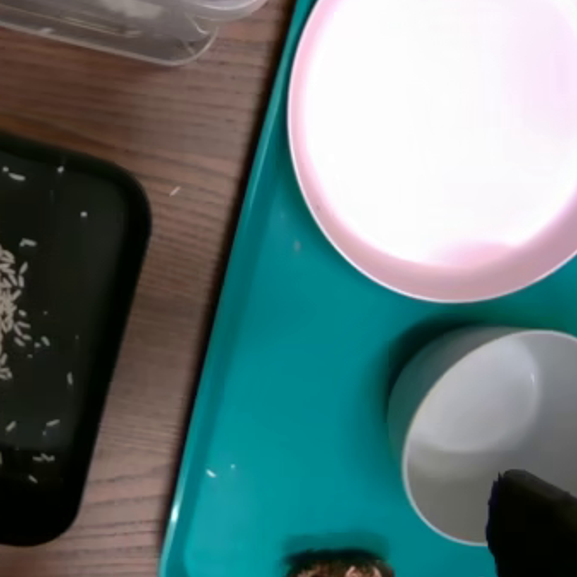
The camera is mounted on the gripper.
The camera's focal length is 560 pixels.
vertical offset of the brown food scrap located at (x=333, y=576) from the tool axis in the gripper's frame? Answer in a sentence. From the hand camera's perspective, the brown food scrap located at (x=333, y=576) is offset from the gripper centerline by 21.7 centimetres down.
So is the teal tray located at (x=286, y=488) left of the fingers, or right of them? Answer in a sentence. The side of the gripper that the teal tray is on is the right.
Tell me which way, left or right, the TCP should go for the brown food scrap located at (x=333, y=576). Answer in a sentence. From the hand's current position, the brown food scrap located at (x=333, y=576) is to the right.
Measure the gap from the fingertips to the white bowl located at (x=504, y=404). Answer in a sentence. From the end effector fingertips to the white bowl located at (x=504, y=404) it is 28.5 centimetres.
How deep is the teal tray relative to the fingertips, in the gripper's pointing direction? Answer in a sentence. The forward offset of the teal tray from the gripper's fingertips along the gripper's pointing direction is 16.9 centimetres.
